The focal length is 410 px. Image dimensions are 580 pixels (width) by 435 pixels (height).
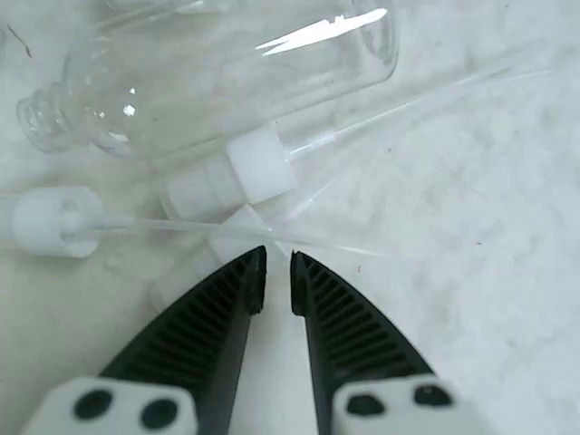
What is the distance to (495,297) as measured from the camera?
0.141 metres

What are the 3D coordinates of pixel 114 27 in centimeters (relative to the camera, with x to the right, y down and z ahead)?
(-6.8, -7.1, 15.2)

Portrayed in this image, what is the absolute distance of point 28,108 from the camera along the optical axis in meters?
0.149

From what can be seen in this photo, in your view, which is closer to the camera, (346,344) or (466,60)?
(346,344)

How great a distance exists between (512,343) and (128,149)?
0.493ft

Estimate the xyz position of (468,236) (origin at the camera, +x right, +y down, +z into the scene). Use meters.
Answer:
(0.059, 0.007, 0.143)

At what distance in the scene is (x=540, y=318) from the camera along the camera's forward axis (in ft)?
0.458

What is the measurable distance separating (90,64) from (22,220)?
6.2 centimetres

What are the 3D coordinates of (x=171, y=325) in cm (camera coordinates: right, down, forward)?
(-3.1, 2.6, 10.0)

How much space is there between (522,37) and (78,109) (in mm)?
165

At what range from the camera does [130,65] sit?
0.151 meters

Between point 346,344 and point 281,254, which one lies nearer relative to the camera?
point 346,344

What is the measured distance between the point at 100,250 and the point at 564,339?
16.4cm

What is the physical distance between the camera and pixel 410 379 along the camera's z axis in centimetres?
8.1

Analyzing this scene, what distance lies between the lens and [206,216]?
13.6 cm

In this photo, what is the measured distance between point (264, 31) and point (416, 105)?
2.46 inches

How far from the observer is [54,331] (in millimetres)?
146

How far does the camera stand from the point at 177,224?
0.146m

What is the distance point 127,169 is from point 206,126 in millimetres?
33

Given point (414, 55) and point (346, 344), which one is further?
point (414, 55)

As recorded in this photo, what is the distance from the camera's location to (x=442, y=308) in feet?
0.461
